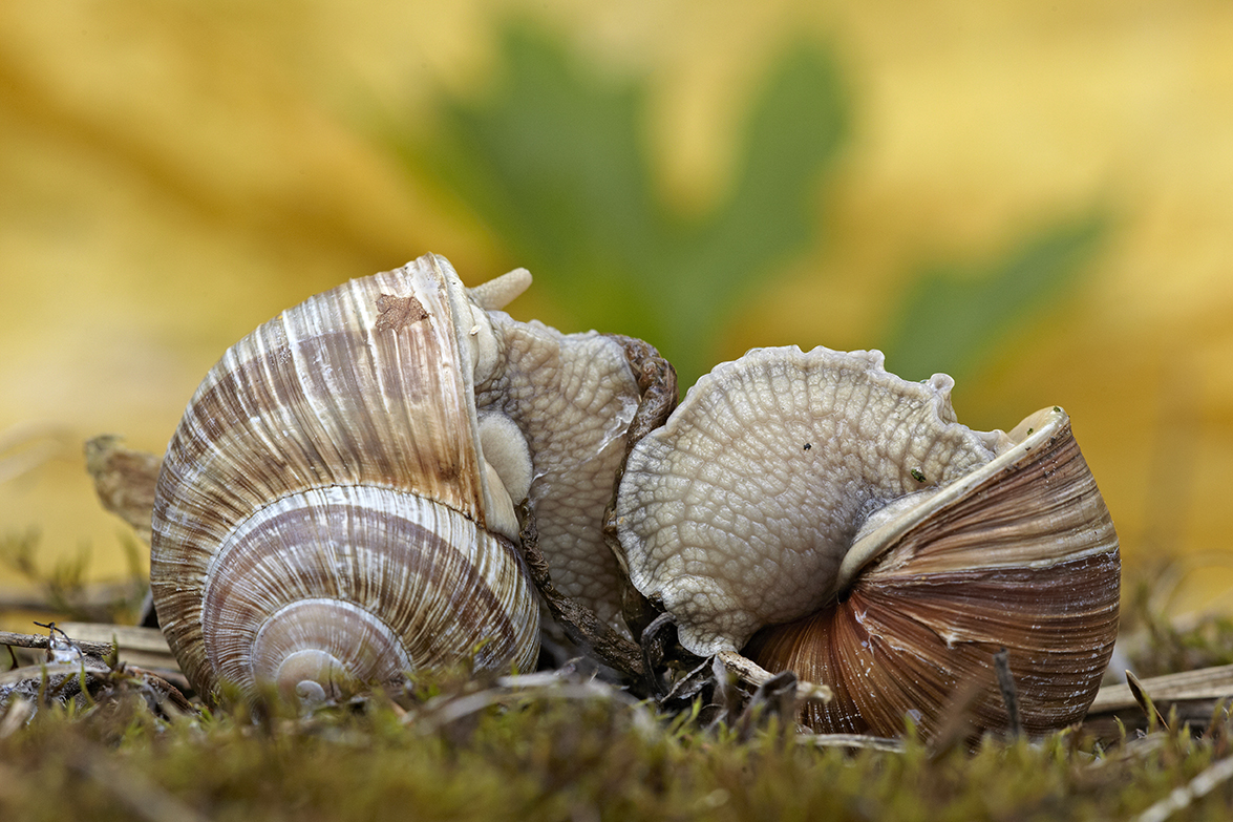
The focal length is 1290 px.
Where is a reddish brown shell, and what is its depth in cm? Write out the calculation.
Pixel: (343, 500)
Edge pixels: (280, 689), (428, 255)
Apparent size = sqrt((428 - 280)^2 + (689 - 255)^2) = 459 px
Actual size ≈ 3.8 cm
Distance from the camera = focal length * actual size / apparent size = 1290 * 3.8 / 459 = 10.7 cm
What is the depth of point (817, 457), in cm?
11.7
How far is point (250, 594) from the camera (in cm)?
10.5
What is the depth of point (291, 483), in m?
0.107
